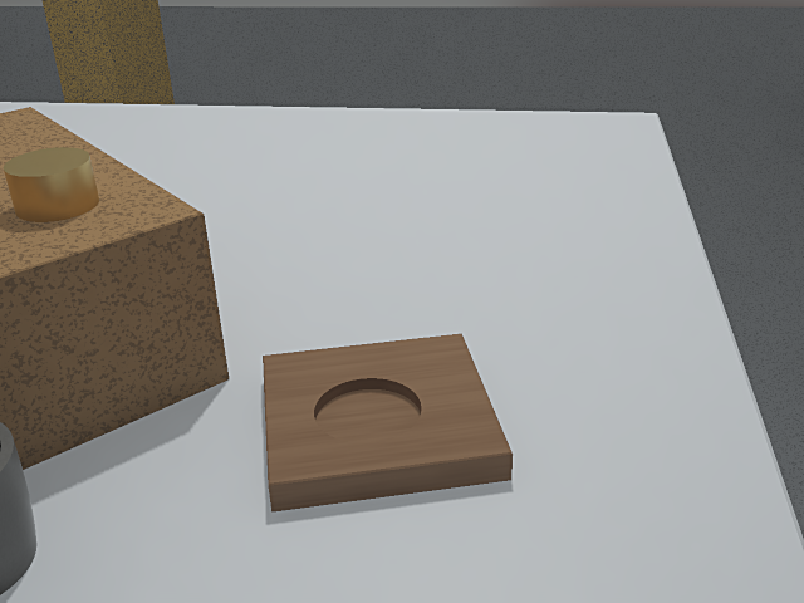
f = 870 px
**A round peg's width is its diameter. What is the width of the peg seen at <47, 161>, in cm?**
Around 3 cm.

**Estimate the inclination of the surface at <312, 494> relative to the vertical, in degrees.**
Around 0 deg.

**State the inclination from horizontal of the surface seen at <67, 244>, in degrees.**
Around 0 deg.

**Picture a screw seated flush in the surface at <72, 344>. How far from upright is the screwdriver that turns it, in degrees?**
Around 90 deg.

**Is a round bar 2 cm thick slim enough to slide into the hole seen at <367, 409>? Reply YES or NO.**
YES.

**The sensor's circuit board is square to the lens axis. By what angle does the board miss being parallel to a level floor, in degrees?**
Around 60 deg.

